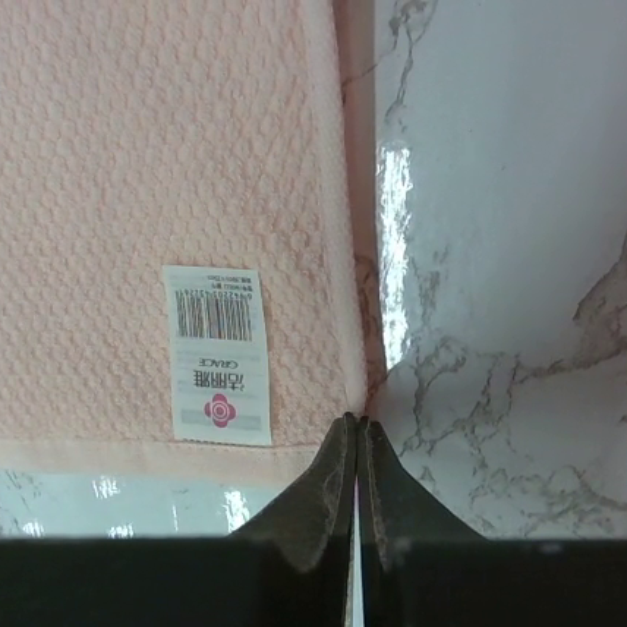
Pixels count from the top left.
- Give an estimate of the overall length of the white label.
- ~50 millimetres
- how far between the white label seen at (216, 303) and the towel seen at (93, 145)
- ~53 millimetres
